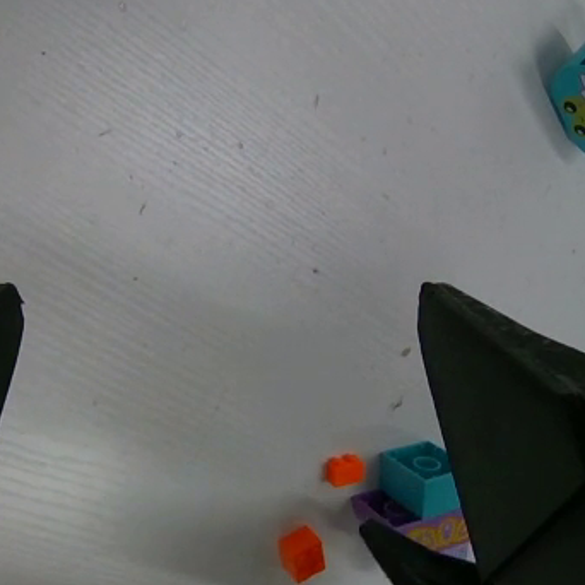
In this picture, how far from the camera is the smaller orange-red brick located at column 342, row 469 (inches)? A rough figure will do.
12 in.

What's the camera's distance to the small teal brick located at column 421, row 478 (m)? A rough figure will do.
0.30 m.

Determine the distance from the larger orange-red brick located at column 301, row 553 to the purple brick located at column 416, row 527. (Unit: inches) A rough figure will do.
2 in.

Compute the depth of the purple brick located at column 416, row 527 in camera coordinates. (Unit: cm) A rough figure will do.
30 cm.

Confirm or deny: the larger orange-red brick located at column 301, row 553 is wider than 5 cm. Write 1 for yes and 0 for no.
0

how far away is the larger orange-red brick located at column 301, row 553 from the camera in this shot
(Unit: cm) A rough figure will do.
30 cm.

